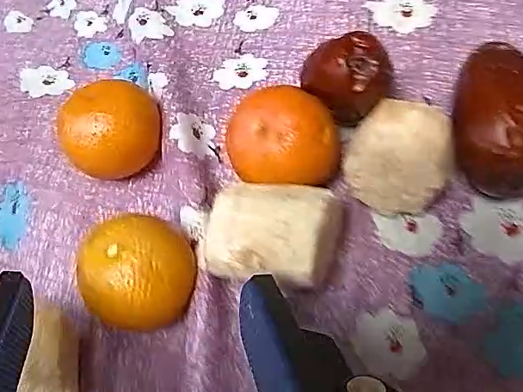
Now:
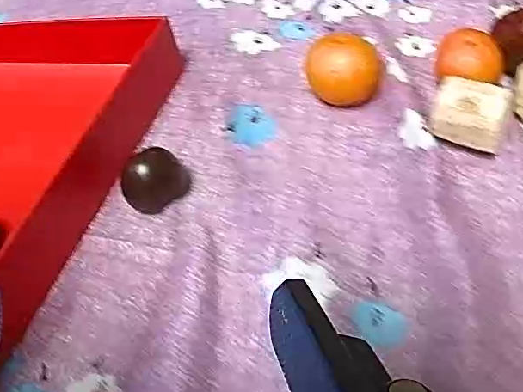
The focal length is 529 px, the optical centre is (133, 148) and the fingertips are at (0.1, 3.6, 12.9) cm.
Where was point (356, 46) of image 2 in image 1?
[118, 103]
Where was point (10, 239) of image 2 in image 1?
out of view
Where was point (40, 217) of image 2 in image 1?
out of view
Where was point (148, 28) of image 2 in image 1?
out of view
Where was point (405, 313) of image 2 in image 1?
out of view
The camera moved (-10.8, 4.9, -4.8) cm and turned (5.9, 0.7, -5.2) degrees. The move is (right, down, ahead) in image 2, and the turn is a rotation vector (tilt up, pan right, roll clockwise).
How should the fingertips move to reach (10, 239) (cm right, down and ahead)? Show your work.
Match in image 1: out of view, so can't triangulate
Depth ≈ 19.6 cm
Right of the camera ≈ -4.7 cm
Down from the camera ≈ 3.5 cm
From the fingertips = (right, down, depth) - fingertips = (-4.7, 3.5, 19.6) - (0.1, 3.6, 12.9) = (-4.8, -0.1, 6.7) cm
Would the fingertips close on that exact spot? no
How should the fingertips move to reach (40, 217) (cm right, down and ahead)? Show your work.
Match in image 1: out of view, so can't triangulate
Depth ≈ 20.8 cm
Right of the camera = (x - centre x) × depth / focal length = (40 - 133) × 20.8 / 529 = -3.7 cm
Down from the camera = (y - centre y) × depth / focal length = (217 - 148) × 20.8 / 529 = 2.7 cm
From the fingertips = (right, down, depth) - fingertips = (-3.7, 2.7, 20.8) - (0.1, 3.6, 12.9) = (-3.8, -0.9, 7.9) cm
Would the fingertips close on that exact spot? no
